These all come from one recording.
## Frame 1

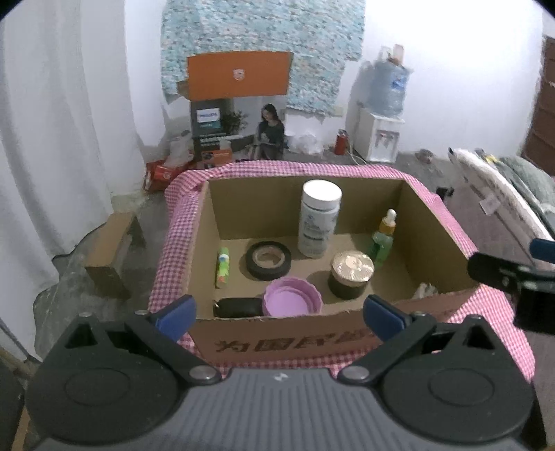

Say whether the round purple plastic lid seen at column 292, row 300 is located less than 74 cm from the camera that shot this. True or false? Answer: True
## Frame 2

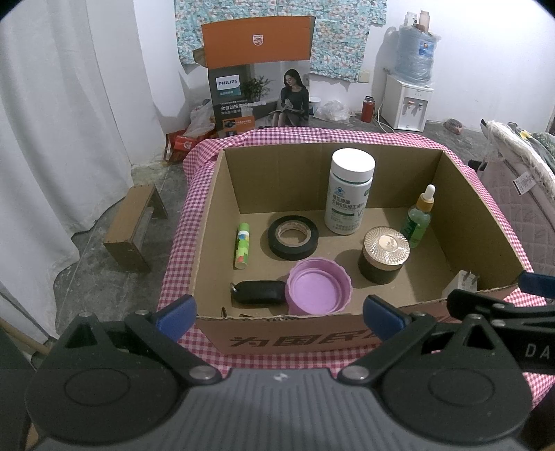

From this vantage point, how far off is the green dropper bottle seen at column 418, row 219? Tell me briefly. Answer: Around 30.8 cm.
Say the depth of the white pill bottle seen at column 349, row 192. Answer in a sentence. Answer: That's 30.6 cm.
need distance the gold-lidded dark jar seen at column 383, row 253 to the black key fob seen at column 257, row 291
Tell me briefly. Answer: About 15.7 cm, straight-line.
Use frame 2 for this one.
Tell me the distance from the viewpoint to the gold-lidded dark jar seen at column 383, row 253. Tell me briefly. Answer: 29.4 cm.
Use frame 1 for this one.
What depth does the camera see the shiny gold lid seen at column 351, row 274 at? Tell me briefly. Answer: 33.7 cm or so.
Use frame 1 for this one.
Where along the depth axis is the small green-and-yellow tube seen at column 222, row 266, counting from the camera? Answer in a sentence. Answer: It's about 36.9 cm away.
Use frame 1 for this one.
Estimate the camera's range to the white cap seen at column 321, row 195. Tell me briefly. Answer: 34.4 cm.
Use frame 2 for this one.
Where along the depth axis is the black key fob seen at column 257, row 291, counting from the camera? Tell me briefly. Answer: About 29.7 cm.
